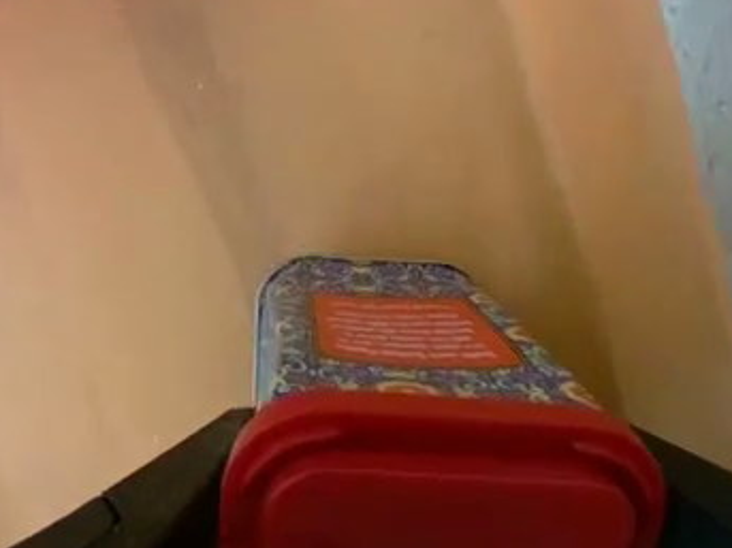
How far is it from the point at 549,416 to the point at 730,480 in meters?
0.025

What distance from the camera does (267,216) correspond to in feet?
0.495

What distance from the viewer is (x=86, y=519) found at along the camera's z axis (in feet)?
0.218

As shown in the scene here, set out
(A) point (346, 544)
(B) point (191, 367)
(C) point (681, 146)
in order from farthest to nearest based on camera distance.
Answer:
1. (B) point (191, 367)
2. (C) point (681, 146)
3. (A) point (346, 544)

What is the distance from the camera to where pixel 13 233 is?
16.0cm

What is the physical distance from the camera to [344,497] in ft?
0.213

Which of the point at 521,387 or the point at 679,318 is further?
the point at 679,318

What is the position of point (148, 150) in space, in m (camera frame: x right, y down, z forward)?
(-0.048, -0.027, 0.151)

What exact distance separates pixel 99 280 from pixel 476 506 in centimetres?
12.0

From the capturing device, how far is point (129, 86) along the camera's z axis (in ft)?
0.488

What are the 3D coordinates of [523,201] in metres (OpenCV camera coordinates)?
(0.032, -0.015, 0.143)

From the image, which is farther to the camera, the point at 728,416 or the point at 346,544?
the point at 728,416

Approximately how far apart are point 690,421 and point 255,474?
0.116 metres

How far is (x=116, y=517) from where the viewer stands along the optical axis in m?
0.067

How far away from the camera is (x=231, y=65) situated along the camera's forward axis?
14.5 cm

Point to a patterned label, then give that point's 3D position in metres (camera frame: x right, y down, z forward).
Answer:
(408,331), at (0.006, 0.008, 0.100)

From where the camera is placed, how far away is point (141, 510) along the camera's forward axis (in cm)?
6.9

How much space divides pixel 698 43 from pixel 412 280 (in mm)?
69
